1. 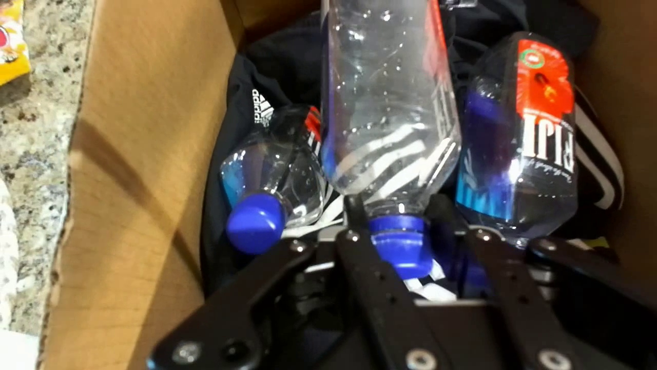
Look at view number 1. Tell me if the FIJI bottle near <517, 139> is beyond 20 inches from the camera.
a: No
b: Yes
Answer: a: No
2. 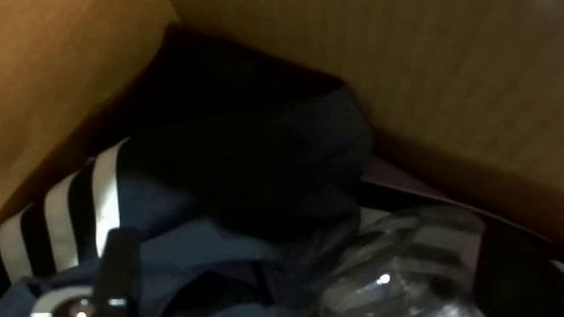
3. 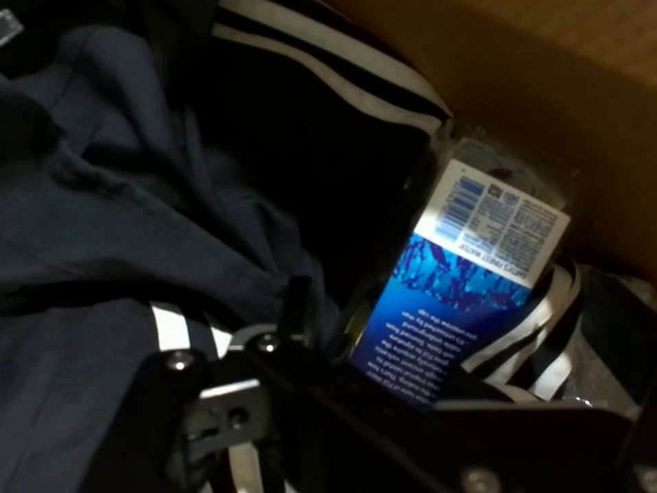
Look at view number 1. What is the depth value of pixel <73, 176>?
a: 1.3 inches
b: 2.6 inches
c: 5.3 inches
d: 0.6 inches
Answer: c: 5.3 inches
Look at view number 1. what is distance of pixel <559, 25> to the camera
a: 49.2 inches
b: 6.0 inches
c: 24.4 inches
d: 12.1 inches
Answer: d: 12.1 inches
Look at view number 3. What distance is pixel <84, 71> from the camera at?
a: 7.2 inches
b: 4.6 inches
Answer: a: 7.2 inches
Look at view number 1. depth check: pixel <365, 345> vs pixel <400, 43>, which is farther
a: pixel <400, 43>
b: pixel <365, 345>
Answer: a: pixel <400, 43>
